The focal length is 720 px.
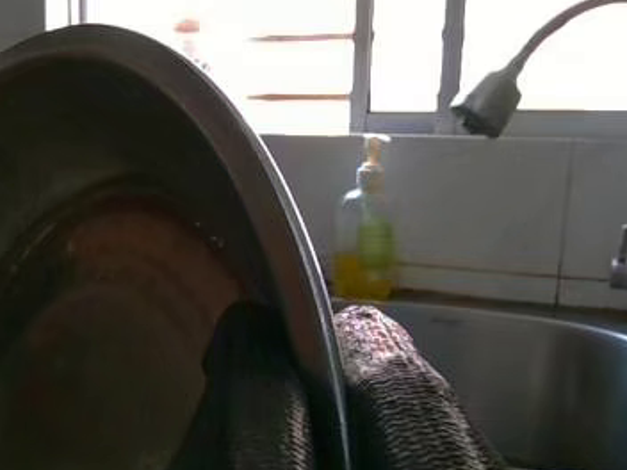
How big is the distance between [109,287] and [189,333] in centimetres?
3.4

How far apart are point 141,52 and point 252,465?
0.08 metres

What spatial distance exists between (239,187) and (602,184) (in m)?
0.84

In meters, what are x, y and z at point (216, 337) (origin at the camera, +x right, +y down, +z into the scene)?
(-0.012, 0.012, 0.084)

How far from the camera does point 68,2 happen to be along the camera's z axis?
106.3 cm

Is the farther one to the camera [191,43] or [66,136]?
[191,43]

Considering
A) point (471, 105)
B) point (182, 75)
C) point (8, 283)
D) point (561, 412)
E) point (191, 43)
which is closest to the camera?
point (182, 75)

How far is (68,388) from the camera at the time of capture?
0.559ft

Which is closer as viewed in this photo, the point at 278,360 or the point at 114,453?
the point at 278,360

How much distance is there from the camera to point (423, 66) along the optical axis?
999 millimetres

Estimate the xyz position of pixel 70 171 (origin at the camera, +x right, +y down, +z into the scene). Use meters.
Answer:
(-0.057, -0.015, 0.167)

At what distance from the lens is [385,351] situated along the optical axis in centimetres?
8.1

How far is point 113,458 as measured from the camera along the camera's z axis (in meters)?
0.15

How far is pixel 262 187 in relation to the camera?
8.9 centimetres

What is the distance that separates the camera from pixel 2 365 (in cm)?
18.7

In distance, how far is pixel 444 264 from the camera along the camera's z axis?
912 millimetres

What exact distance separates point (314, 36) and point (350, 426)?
100.3cm

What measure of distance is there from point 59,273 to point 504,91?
53.3 cm

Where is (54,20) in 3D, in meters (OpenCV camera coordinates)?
(-0.379, -0.313, 1.042)

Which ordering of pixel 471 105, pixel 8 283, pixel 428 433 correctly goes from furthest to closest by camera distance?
pixel 471 105 → pixel 8 283 → pixel 428 433

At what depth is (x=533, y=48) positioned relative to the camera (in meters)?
0.66

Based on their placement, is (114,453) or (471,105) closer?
(114,453)

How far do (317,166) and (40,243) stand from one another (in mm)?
766
